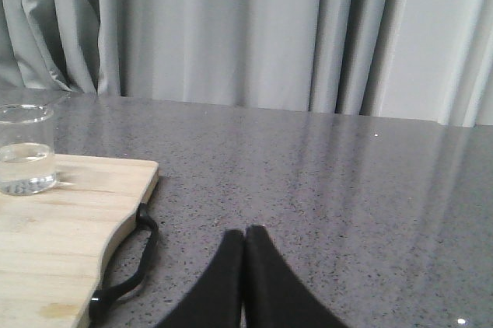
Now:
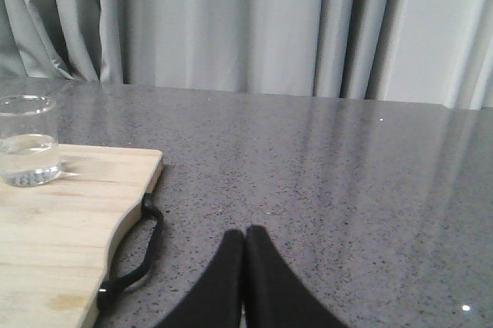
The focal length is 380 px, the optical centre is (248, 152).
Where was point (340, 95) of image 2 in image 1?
[336, 111]
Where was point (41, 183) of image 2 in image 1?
[36, 191]
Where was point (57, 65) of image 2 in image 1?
[55, 77]
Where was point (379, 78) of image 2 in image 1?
[374, 95]
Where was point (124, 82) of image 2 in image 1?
[122, 94]
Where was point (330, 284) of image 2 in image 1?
[325, 297]
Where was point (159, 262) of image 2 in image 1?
[152, 272]
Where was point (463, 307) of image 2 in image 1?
[458, 320]
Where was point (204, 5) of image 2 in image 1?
[202, 21]
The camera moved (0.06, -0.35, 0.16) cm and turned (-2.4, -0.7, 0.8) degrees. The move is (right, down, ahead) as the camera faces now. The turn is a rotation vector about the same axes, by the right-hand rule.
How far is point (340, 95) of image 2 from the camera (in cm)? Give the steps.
In image 1: (336, 111)
Lens distortion: small
With the camera's turn undone = (336, 111) rotated by (2.4, 0.7, -0.8) degrees = (341, 93)
Disparity in y = 93 - 95 = -2 px, too small to triangulate
Depth ≈ 72.4 cm
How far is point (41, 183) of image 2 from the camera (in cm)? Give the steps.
In image 1: (36, 191)
Lens distortion: small
With the camera's turn undone = (36, 191) rotated by (2.4, 0.7, -0.8) degrees = (43, 178)
Disparity in y = 178 - 183 = -5 px, too small to triangulate
Depth ≈ 30.3 cm
